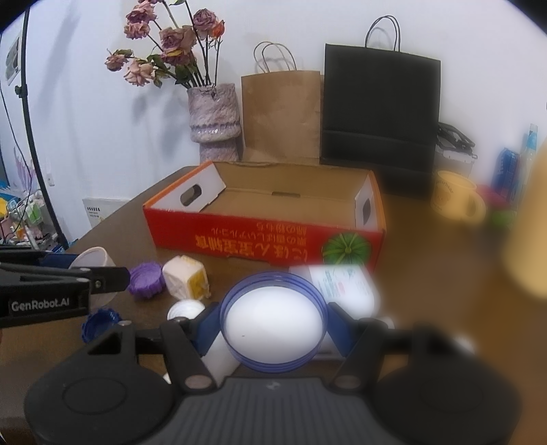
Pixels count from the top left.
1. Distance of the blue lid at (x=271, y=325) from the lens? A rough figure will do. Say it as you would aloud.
Thirteen centimetres.
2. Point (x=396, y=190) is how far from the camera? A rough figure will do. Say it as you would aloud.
Fifty-one centimetres.
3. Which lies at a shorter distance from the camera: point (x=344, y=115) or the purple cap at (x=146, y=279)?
The purple cap at (x=146, y=279).
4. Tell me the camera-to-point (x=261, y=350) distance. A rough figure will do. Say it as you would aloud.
Thirteen centimetres.
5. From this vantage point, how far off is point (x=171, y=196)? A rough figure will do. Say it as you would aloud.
Thirty-nine centimetres.
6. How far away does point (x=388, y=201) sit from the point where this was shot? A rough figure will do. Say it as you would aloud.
Forty-nine centimetres.
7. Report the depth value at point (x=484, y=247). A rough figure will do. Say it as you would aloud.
Thirty-five centimetres.
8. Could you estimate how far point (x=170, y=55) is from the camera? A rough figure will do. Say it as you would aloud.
Thirty-nine centimetres.
